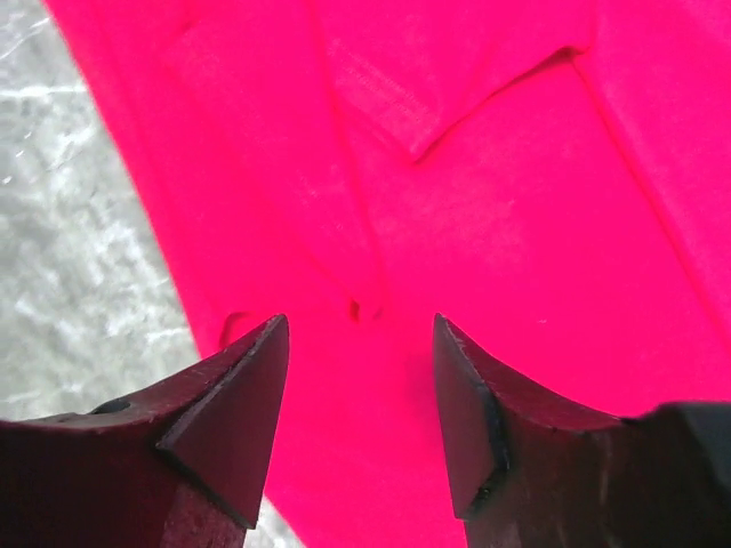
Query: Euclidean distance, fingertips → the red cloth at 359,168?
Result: 10.7 cm
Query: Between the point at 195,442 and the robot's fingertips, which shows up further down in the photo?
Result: the point at 195,442
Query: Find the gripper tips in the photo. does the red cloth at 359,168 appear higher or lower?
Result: higher
